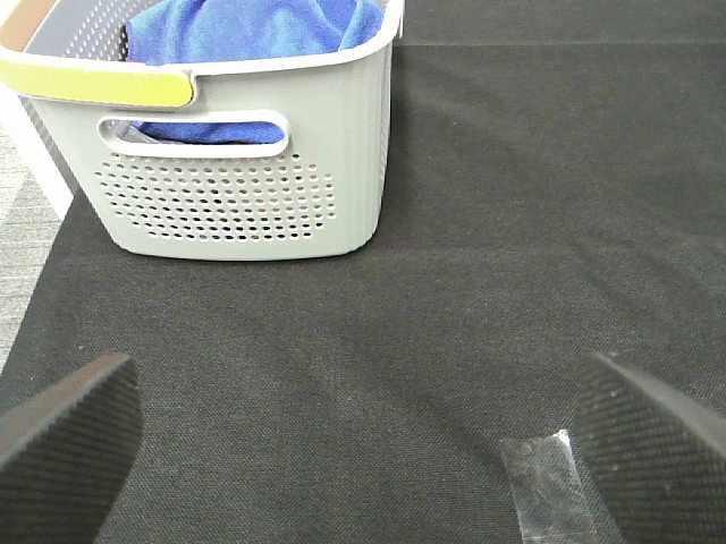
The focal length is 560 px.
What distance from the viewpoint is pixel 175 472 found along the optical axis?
0.361m

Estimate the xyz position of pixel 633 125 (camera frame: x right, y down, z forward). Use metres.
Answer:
(0.279, -0.125, 0.578)

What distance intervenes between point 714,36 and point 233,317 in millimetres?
664

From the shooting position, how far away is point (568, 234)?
48.4 cm

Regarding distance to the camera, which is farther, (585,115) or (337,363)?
(585,115)

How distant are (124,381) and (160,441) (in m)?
0.295

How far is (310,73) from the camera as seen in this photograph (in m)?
0.341

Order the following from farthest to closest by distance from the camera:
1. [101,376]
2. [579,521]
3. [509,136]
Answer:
[509,136] > [579,521] > [101,376]

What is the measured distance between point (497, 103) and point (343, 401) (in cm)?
38.0

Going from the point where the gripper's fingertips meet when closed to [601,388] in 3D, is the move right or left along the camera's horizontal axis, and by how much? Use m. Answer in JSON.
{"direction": "right", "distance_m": 0.048}

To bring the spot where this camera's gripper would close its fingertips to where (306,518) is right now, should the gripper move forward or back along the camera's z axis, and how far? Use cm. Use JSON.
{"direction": "forward", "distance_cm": 21.9}

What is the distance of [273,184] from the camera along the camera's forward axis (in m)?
0.409

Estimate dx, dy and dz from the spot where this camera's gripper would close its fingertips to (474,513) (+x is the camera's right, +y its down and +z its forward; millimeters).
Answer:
(69, 129, 219)

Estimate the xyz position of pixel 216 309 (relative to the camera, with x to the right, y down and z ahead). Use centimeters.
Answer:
(-11.4, 5.0, 44.3)

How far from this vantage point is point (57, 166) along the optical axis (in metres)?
0.590

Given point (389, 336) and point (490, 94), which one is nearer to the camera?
point (389, 336)

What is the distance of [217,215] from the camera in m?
0.434

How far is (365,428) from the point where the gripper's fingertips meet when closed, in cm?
27.0

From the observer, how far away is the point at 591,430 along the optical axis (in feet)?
0.382

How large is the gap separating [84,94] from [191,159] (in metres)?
0.075

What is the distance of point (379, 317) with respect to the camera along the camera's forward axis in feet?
1.423

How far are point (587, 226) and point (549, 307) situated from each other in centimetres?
9.9

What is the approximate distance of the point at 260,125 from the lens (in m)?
0.375

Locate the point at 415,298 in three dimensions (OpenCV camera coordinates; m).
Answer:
(0.044, 0.041, 0.445)

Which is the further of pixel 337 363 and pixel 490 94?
pixel 490 94

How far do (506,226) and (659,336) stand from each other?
14.6 centimetres

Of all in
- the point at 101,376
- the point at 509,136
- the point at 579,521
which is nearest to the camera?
the point at 101,376
